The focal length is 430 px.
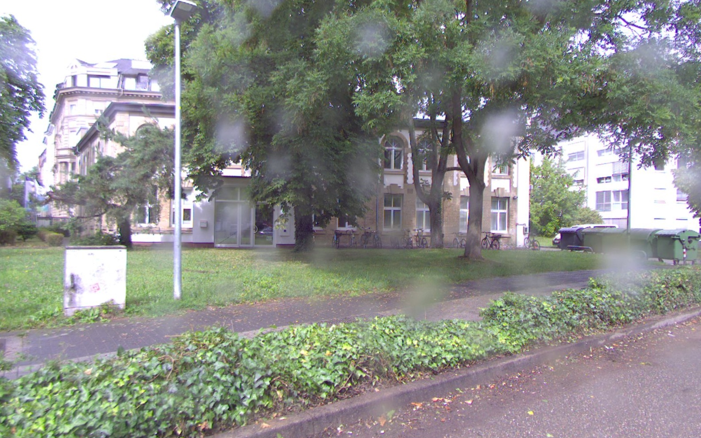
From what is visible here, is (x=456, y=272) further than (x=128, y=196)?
No

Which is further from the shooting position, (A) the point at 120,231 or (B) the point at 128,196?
(A) the point at 120,231

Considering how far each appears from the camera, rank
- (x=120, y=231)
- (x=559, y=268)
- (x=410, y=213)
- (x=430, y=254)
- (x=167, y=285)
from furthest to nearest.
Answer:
(x=410, y=213)
(x=120, y=231)
(x=430, y=254)
(x=559, y=268)
(x=167, y=285)

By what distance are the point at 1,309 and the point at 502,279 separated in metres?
10.0

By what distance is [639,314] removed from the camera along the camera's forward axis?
6839 millimetres

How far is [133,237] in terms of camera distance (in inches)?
892

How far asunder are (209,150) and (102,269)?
1223 centimetres

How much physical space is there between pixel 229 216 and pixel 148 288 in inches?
703

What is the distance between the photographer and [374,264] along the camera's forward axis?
13.2m

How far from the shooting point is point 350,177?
14322mm

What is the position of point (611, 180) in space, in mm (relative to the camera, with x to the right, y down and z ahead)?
(29510, -4170, 51003)

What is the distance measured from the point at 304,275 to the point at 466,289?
3.65 m

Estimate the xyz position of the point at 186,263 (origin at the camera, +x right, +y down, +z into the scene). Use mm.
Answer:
(-5066, 1309, 13126)

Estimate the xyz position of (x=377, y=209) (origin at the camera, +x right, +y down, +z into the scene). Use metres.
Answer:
(1.64, -0.58, 27.12)

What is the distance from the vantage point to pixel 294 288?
8487 millimetres

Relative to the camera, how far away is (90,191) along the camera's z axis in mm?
17334

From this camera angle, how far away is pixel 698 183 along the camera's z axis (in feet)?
112

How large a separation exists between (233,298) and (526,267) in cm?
925

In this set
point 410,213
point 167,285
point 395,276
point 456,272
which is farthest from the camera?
point 410,213

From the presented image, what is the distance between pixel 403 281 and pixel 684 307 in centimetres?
504

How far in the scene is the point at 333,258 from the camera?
15.4m

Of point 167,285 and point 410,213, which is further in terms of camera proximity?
point 410,213

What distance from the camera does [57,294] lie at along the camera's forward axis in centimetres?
724
